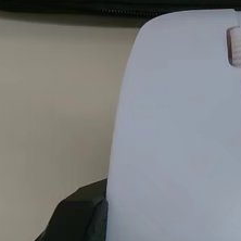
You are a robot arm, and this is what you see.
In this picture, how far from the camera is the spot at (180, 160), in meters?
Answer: 0.08 meters.
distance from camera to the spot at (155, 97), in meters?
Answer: 0.09 meters.
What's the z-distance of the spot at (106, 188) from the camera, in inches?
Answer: 3 inches.
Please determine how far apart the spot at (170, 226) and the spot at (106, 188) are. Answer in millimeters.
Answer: 18 millimeters.
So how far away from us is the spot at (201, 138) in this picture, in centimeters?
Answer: 8 centimeters.
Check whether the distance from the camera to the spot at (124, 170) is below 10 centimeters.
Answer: Yes.
